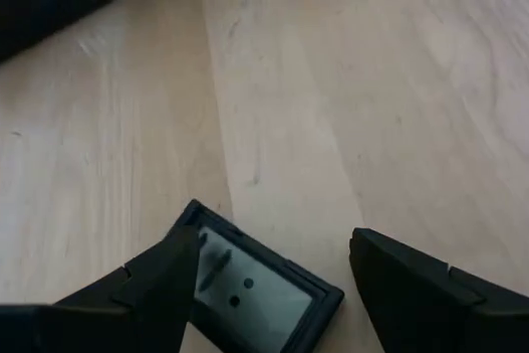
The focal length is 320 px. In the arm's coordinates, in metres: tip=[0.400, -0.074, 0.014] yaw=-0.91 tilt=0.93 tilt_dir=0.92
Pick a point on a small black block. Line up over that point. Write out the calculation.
Small black block: pixel (255, 296)
Going straight down, the gripper lands at: (277, 244)
Gap right in the image: about -0.008 m
Gap up in the image: about -0.018 m
Image right, in the arm's axes = (cos(yaw), sin(yaw)) = (cos(-0.91), sin(-0.91)) = (0.614, -0.790)
Image up, in the arm's axes = (-sin(yaw), cos(yaw)) = (0.790, 0.614)
Move = gap right * image right + gap up * image up = -0.008 * (0.614, -0.790) + (-0.018) * (0.790, 0.614) = (-0.019, -0.005) m
Target = tip + move = (0.400, -0.074) + (-0.019, -0.005) = (0.381, -0.079) m
Length of the move = sqrt((-0.019)^2 + (-0.005)^2) = 0.01965 m
Lined up to begin with (within 0.02 m)? 0.01965 < 0.02, so yes
